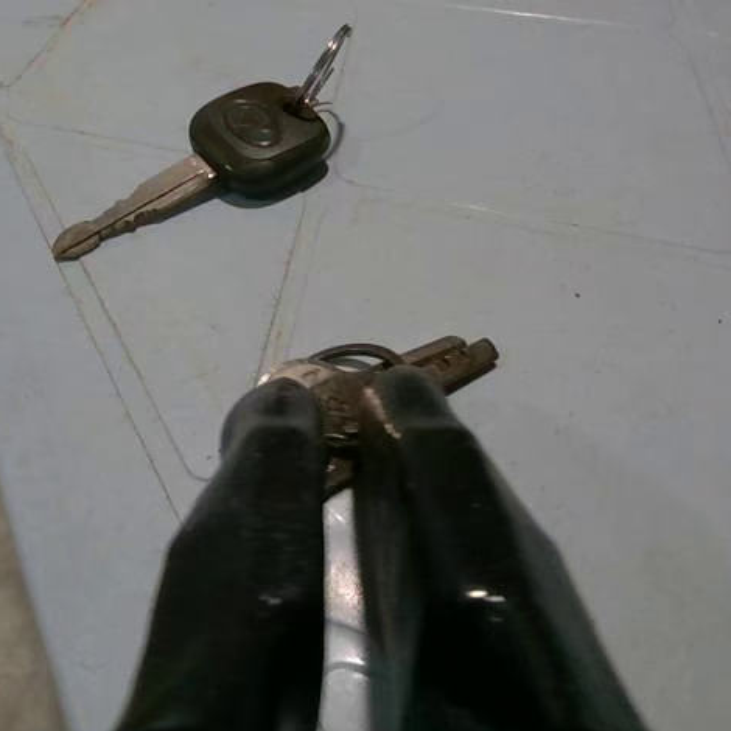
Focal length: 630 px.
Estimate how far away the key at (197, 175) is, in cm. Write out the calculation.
Actual size ~ 7.2 cm
Opposite edges: (55, 257), (313, 110)
Size in the image = sqrt((313 - 55)**2 + (257 - 110)**2) = 297 px
Distance = focal length * actual size / size in the image = 630 * 7.2 / 297 = 15.3 cm
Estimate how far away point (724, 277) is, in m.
0.134
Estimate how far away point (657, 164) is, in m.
0.159
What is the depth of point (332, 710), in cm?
8.4
